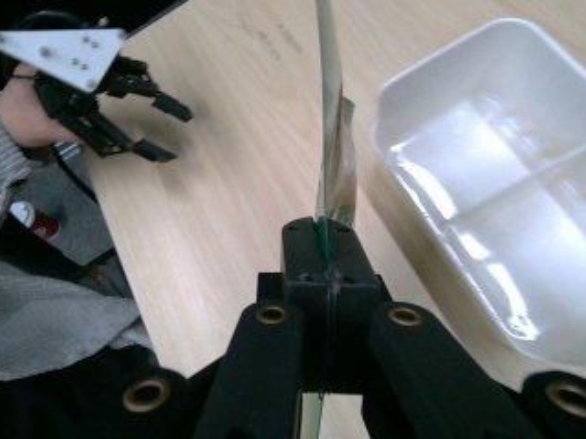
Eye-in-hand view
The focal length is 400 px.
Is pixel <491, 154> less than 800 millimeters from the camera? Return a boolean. True
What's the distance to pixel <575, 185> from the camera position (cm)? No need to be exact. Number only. 35
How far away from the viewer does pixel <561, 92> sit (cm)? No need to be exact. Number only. 32
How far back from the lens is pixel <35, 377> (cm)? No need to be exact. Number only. 40
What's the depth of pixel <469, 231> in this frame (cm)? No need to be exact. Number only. 36
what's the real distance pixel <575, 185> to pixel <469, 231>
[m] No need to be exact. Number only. 0.09
